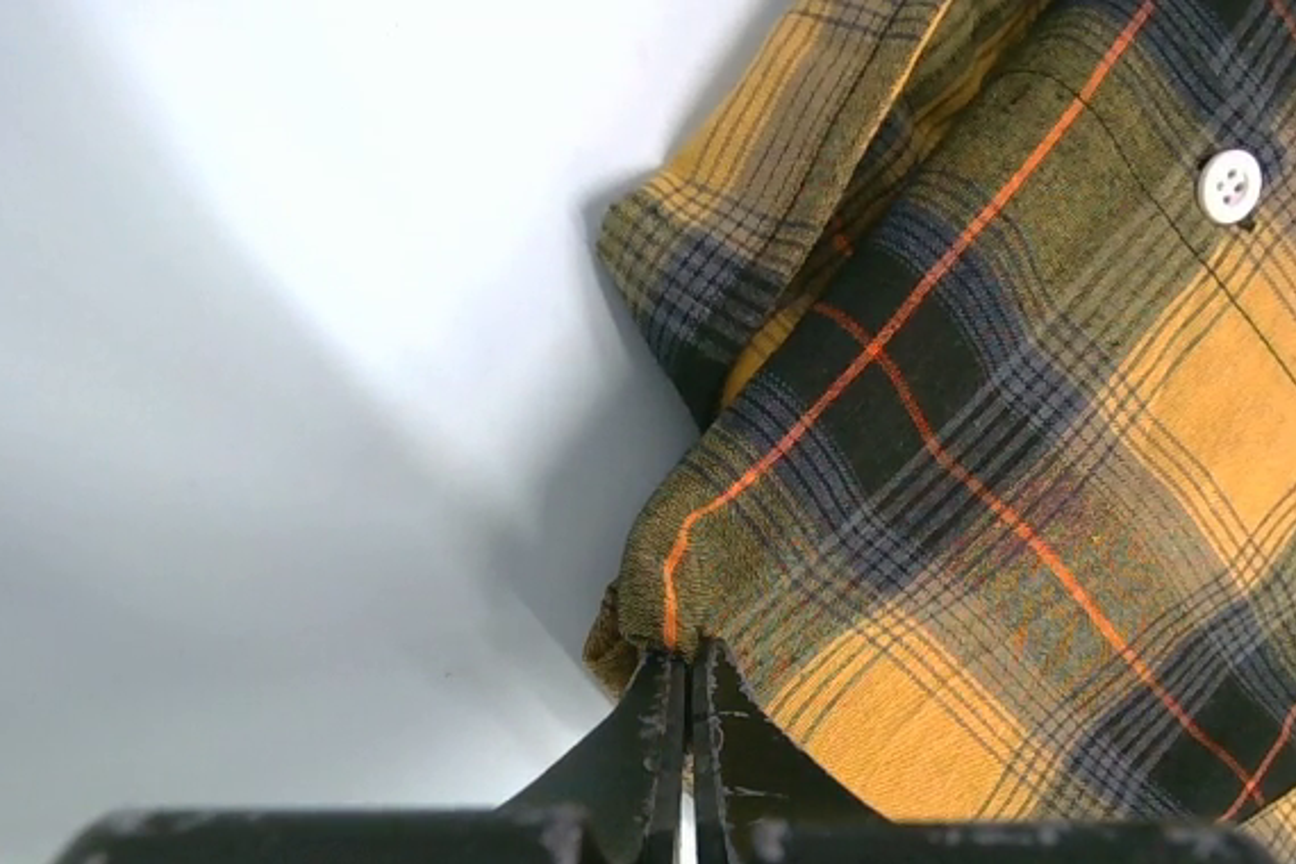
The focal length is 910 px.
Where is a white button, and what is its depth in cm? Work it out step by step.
Pixel: (1228, 183)
Edge pixels: (1231, 148), (1231, 226)
Apparent size = 226 - 148 = 78 px
Physical size ≈ 1.5 cm
Distance from the camera = focal length × physical size / apparent size = 910 × 1.5 / 78 = 17.5 cm
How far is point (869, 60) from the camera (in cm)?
14.9
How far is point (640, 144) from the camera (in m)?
0.153
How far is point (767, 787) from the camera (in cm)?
8.7
